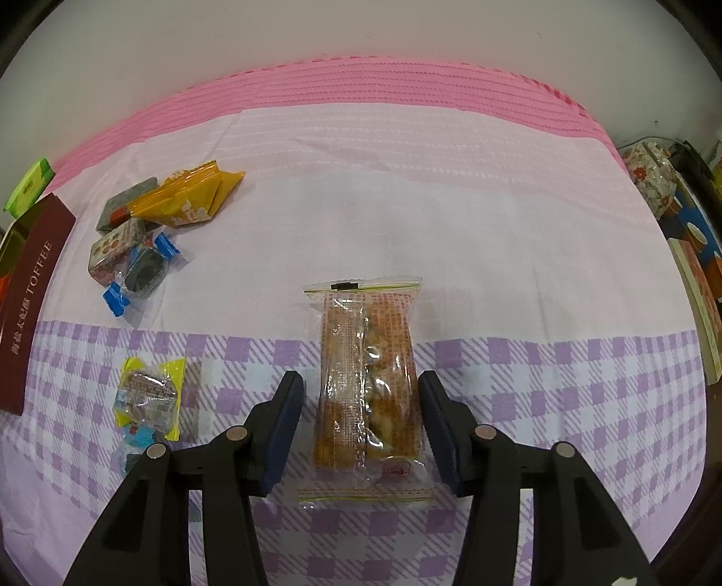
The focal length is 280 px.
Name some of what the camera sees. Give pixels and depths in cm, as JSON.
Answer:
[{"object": "yellow packet", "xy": [190, 195], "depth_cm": 15.1}, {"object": "yellow-wrapped candy", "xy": [151, 394], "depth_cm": 9.9}]

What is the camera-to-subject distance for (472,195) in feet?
0.590

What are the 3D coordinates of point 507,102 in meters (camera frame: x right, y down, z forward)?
(0.182, -0.240, 0.262)

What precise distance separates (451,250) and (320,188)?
94 millimetres

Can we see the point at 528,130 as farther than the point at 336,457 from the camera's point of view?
Yes

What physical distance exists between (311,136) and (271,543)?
0.909 feet

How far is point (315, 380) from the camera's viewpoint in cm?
12.4

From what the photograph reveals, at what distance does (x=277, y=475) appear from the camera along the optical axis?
7.0 cm

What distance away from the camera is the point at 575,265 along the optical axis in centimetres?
15.4

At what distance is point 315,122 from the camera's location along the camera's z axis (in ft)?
0.741

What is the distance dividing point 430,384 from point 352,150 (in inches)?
7.10

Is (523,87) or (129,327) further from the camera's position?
(523,87)

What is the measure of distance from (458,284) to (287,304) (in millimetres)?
90

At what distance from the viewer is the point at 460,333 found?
0.438ft

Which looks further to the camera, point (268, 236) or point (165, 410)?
point (268, 236)

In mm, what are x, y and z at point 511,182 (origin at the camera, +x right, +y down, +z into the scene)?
(118, -88, 189)

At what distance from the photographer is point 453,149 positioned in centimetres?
20.6

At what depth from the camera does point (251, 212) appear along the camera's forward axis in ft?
0.569
